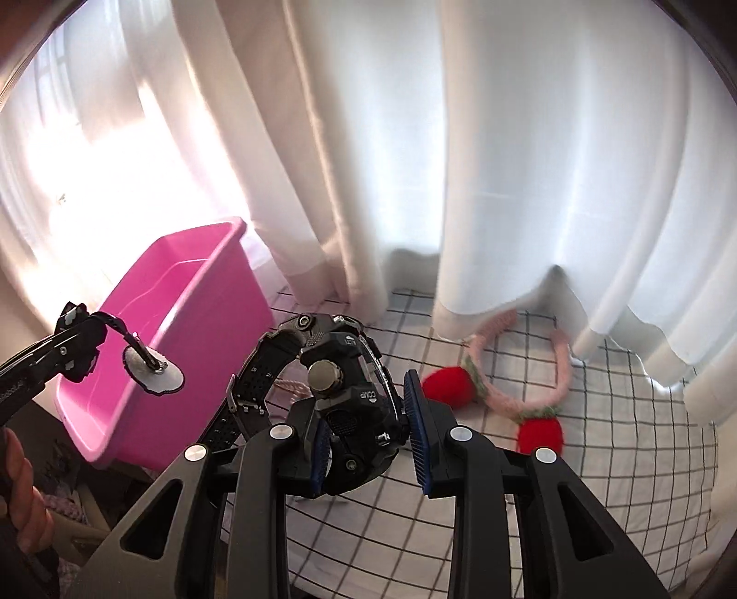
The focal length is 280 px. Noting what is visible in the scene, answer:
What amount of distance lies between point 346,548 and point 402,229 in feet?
1.30

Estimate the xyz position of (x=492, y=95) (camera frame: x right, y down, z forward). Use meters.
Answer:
(0.085, -0.152, 0.139)

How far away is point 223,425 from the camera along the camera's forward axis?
0.11 metres

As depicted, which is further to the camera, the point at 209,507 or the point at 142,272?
the point at 142,272

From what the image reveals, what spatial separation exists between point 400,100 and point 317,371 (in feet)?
0.90

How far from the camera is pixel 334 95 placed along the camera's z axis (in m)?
0.19

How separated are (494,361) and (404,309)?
15.5 cm

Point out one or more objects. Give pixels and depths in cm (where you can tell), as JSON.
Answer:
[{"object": "white curtains", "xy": [506, 161], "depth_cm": 17.4}, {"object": "white checked cloth", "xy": [621, 437]}, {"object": "bin", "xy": [175, 295]}, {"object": "chunky black wristwatch", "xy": [341, 392], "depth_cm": 8.4}, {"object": "round disc", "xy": [154, 368]}]

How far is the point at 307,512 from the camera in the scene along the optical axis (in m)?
0.26

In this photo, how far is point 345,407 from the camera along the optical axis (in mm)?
81

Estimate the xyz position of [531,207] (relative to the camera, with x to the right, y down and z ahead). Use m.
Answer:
(0.149, -0.099, 0.216)

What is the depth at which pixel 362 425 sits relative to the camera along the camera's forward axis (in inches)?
3.29

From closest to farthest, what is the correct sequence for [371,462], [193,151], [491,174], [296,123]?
[371,462]
[491,174]
[296,123]
[193,151]

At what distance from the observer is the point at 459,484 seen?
63 mm

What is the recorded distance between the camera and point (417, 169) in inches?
11.29

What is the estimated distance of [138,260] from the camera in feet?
1.19

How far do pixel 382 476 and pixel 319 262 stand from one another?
1.025 feet

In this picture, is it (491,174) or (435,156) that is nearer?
(491,174)
